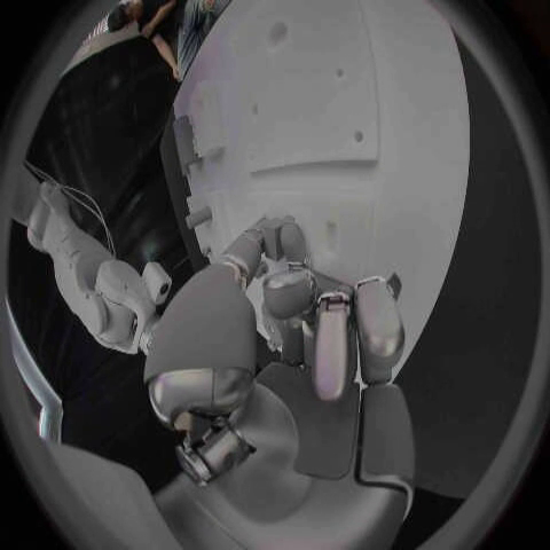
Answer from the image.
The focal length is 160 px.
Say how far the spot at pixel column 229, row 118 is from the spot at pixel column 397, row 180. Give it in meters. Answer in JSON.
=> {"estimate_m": 0.158}
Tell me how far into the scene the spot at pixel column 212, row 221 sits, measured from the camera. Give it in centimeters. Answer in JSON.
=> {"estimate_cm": 21.8}
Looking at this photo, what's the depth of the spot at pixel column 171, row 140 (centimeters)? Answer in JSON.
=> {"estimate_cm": 29.3}
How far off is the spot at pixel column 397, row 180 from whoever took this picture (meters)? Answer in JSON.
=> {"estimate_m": 0.065}
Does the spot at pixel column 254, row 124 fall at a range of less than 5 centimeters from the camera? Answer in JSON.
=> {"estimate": false}
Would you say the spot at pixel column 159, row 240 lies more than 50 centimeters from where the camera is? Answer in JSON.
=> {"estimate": true}
